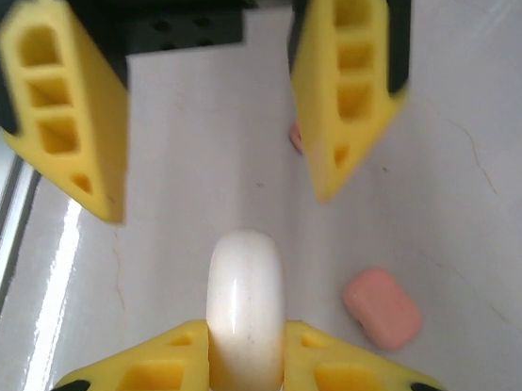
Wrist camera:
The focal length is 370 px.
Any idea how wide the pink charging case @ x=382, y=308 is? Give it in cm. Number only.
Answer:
6.0
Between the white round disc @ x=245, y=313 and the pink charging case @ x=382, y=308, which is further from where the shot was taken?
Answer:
pink charging case
